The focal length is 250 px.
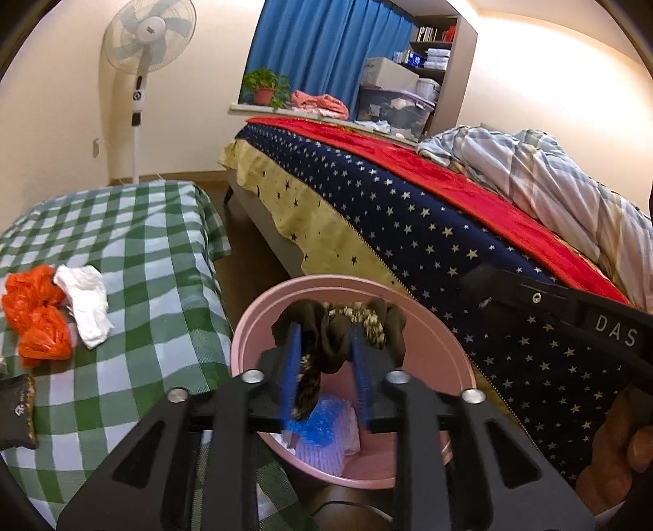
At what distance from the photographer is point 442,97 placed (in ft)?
6.159

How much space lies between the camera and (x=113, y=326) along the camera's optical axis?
0.157m

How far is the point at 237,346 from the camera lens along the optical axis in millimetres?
193

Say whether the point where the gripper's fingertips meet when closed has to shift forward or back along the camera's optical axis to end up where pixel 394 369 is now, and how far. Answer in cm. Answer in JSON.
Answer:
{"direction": "back", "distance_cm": 4.8}

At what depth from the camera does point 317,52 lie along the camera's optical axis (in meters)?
1.645

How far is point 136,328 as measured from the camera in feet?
0.538

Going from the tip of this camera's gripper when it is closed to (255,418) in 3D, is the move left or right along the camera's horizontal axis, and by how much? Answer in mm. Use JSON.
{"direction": "left", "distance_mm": 20}

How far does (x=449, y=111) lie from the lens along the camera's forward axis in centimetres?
200.2

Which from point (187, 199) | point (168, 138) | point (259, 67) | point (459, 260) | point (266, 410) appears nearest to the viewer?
point (266, 410)

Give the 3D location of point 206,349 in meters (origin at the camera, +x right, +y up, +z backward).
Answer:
(-0.091, -0.063, -0.169)

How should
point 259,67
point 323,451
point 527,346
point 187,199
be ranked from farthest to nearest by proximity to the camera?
point 259,67, point 187,199, point 323,451, point 527,346

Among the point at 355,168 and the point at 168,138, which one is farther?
the point at 168,138

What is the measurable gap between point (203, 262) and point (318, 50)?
2371 millimetres

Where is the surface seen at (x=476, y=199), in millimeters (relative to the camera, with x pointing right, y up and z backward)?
(213, 96, -305)

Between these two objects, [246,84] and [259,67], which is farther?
[259,67]

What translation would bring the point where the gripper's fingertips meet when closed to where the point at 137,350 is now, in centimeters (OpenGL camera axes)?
(-14.8, -3.1, -1.8)

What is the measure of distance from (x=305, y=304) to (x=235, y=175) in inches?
40.14

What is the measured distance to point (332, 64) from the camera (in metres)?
1.777

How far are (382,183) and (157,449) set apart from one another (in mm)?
370

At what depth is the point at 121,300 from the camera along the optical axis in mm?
181

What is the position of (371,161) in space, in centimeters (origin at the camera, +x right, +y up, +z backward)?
(7.4, 17.5, -38.9)

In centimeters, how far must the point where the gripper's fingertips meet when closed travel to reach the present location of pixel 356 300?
20.0

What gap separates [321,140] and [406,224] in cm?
30.8

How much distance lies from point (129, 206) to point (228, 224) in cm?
73.3

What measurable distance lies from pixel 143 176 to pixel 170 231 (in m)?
1.260

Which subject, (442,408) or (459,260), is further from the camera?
(459,260)

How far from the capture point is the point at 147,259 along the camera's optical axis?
232 millimetres
